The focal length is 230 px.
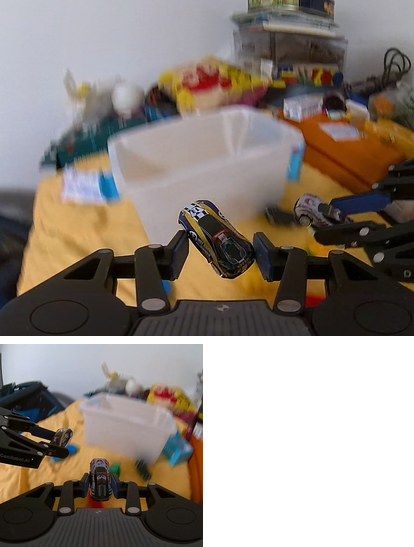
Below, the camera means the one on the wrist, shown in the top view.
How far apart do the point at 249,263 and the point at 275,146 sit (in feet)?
0.650

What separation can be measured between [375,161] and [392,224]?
129mm

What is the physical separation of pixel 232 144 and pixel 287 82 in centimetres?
26.9

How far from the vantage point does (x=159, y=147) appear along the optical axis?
39.9 centimetres

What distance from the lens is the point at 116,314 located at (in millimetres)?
52

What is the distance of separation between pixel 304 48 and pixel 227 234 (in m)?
0.637

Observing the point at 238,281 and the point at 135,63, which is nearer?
the point at 238,281

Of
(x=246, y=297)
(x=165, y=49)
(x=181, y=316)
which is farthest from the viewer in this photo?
(x=165, y=49)

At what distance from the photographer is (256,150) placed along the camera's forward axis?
0.281 meters

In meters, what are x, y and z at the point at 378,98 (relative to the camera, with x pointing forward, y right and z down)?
(0.398, 0.384, -0.168)

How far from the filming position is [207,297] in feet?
0.835

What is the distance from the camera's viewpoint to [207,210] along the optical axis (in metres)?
0.151

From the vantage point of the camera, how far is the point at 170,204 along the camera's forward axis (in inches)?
10.66

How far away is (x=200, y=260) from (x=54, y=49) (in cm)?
68.8

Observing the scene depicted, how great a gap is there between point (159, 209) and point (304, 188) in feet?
0.945

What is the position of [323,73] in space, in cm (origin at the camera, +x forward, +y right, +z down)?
(57.1, 33.3, -28.6)

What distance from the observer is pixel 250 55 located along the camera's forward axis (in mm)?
612

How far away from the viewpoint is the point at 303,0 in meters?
0.413

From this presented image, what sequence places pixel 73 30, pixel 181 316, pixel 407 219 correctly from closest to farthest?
pixel 181 316
pixel 407 219
pixel 73 30

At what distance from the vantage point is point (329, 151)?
0.432 meters

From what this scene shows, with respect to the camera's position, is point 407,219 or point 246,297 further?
point 407,219

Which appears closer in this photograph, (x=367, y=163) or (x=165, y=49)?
(x=367, y=163)

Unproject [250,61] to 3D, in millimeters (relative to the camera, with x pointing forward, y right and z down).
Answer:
(618, 123, -317)
